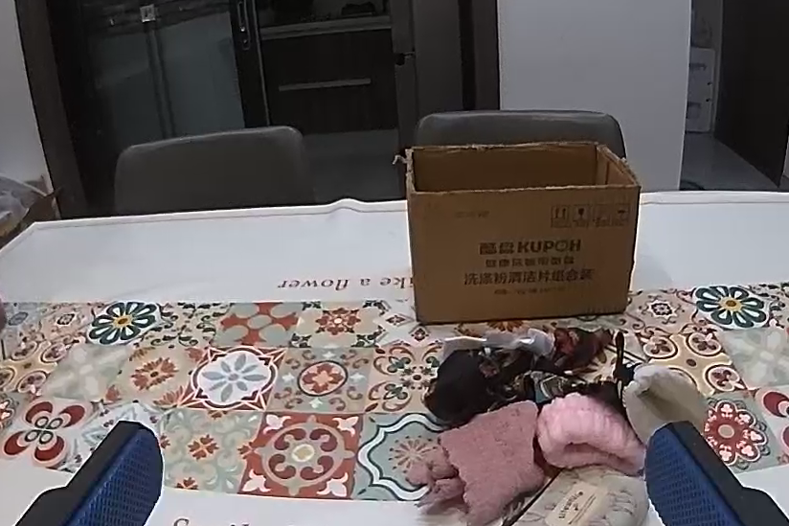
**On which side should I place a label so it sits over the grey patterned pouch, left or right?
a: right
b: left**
a

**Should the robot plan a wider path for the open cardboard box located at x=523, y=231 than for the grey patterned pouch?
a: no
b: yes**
b

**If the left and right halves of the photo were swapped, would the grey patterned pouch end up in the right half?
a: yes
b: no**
b

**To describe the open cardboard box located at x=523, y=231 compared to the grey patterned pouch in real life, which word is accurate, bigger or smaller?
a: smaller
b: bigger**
b

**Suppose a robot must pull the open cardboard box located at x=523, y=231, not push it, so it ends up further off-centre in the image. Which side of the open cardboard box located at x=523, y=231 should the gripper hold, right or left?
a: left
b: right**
b

